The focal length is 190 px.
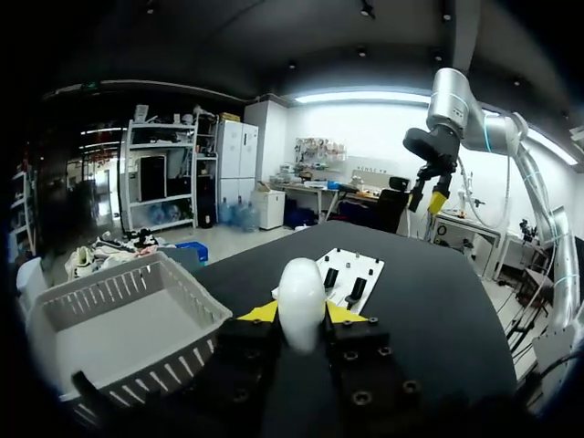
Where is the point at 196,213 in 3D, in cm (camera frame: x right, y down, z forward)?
(-183.4, -26.9, 287.5)

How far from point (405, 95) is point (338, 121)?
144.1 centimetres

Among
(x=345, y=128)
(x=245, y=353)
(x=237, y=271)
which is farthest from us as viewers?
(x=345, y=128)

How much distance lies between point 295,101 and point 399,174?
2637 mm

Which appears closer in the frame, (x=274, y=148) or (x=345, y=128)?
(x=345, y=128)

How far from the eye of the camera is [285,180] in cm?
353.0

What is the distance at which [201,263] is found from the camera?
4.106 ft

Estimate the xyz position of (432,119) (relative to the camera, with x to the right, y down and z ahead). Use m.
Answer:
(0.262, -0.226, 0.283)

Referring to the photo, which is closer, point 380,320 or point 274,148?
point 380,320

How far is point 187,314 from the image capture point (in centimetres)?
25.3

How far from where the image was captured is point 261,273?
0.427 meters

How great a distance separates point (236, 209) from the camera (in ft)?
9.882

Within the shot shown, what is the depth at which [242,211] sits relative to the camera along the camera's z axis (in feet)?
9.702

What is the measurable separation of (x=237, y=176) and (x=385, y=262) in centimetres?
334.5

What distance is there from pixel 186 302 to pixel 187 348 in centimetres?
13.6

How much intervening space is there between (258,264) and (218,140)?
3.284 metres

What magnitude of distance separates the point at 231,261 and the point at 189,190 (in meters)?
2.915

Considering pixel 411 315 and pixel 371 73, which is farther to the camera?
pixel 371 73

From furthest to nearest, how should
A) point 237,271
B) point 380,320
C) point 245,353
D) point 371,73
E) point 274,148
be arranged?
1. point 274,148
2. point 371,73
3. point 237,271
4. point 380,320
5. point 245,353

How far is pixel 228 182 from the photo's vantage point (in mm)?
3174

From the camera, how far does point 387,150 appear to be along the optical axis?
285.6 cm

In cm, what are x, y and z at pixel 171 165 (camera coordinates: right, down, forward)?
(-229.8, -110.0, 257.4)

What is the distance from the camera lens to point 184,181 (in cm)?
260.3
